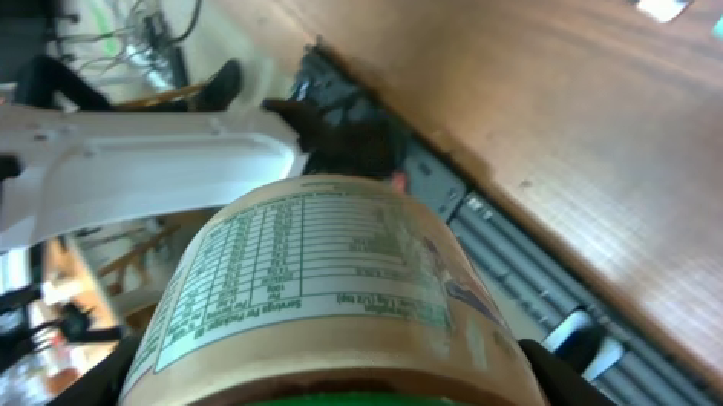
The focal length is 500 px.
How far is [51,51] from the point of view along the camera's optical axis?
3596 millimetres

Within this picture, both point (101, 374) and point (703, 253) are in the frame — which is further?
point (703, 253)

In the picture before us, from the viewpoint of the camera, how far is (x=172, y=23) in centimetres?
259.4

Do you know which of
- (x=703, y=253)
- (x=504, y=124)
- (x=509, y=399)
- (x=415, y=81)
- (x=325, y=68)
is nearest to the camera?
(x=509, y=399)

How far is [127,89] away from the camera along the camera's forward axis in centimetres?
305.7

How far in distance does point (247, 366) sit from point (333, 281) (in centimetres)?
1.8

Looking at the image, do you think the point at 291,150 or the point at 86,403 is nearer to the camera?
the point at 86,403

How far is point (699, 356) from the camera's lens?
1.211 feet

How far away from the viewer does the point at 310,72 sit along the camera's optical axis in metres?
0.561

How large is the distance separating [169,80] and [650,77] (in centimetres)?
280.4

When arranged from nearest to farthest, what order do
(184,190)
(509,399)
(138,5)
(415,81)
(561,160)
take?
(509,399) < (184,190) < (561,160) < (415,81) < (138,5)

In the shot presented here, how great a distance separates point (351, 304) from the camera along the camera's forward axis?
0.074 metres

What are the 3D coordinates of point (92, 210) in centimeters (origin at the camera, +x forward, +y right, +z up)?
(28.7, -15.8, -0.4)

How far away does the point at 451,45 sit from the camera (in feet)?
1.475

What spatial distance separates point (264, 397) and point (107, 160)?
0.257m

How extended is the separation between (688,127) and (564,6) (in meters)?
0.124

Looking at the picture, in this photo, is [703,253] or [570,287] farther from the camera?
[570,287]

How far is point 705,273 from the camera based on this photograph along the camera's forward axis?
1.158ft

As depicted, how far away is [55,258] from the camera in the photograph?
1.805 metres

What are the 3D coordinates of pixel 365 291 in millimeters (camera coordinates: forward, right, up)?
(77, 1, -14)

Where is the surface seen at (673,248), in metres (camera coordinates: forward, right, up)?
(0.364, 0.225, -0.033)

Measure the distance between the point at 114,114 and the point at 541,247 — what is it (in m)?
0.340
